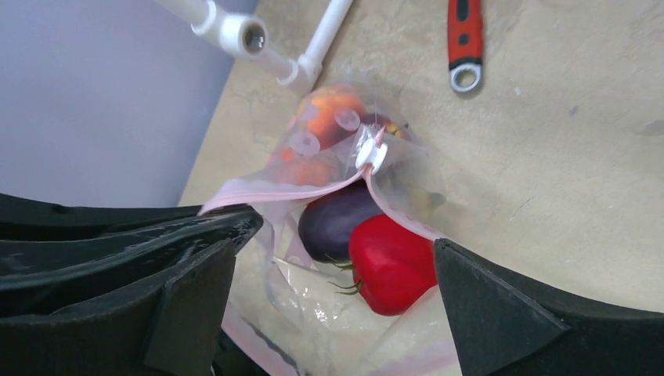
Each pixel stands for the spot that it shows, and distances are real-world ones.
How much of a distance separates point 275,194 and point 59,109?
0.42 metres

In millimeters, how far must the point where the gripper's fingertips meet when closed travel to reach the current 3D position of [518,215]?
244

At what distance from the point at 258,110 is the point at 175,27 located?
164mm

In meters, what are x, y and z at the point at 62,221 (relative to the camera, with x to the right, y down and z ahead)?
(-0.107, 0.011, 0.130)

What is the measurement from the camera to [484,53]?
14.09 inches

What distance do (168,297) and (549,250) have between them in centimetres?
31.9

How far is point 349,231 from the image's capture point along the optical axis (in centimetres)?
27.9

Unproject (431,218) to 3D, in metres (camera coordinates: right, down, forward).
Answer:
(0.097, 0.026, 0.356)

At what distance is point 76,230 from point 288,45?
0.43 meters

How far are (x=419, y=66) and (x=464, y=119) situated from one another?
8.6cm

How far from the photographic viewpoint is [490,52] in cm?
35.5

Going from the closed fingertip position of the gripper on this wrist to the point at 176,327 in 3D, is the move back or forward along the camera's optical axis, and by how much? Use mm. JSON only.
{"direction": "back", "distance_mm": 53}

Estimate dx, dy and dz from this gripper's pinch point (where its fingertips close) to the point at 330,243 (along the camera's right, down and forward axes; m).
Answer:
(-0.005, 0.017, 0.141)

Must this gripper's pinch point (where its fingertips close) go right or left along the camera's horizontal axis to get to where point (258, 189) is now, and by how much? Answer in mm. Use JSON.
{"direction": "left", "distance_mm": 37}

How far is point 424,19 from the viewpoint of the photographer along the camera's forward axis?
0.40 metres

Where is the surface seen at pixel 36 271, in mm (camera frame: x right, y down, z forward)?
(-97, 25, 108)

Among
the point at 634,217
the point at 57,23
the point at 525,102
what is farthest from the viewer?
the point at 57,23

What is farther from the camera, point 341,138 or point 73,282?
point 341,138

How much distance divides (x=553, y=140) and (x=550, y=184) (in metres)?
0.04

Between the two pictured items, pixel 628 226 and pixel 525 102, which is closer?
pixel 628 226

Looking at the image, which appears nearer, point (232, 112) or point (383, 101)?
point (383, 101)

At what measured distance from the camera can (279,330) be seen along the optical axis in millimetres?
430

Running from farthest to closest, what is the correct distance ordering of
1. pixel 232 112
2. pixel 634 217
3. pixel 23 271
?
1. pixel 232 112
2. pixel 634 217
3. pixel 23 271

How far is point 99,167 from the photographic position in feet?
1.58

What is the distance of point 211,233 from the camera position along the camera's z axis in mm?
157

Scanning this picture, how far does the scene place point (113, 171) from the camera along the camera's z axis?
0.50m

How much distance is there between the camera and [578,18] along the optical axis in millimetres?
320
